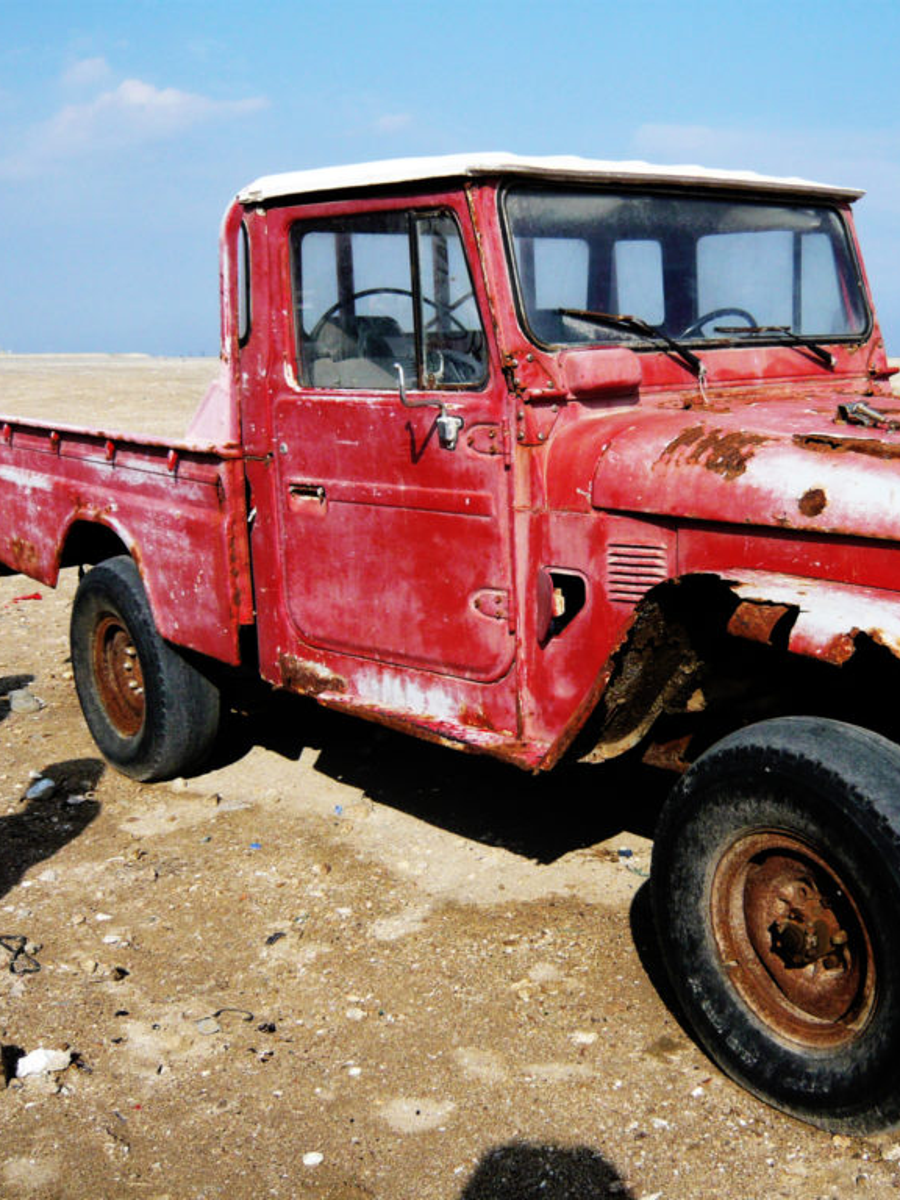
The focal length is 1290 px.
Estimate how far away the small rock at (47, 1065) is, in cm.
278.9
